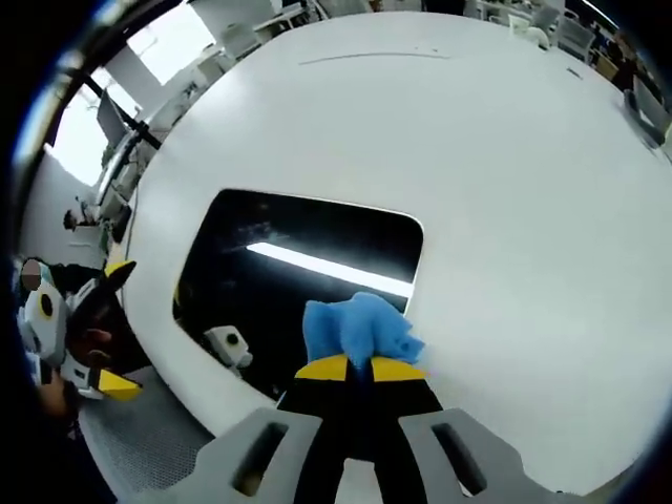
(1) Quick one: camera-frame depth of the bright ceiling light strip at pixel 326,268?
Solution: 157 millimeters
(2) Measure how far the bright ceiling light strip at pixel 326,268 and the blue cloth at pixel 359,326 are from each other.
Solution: 57 millimeters
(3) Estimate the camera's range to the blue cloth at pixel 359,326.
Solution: 112 millimeters
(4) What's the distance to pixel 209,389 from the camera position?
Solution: 154 millimeters
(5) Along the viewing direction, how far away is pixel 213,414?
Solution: 144 millimeters
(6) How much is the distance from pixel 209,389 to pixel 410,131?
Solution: 318 millimeters
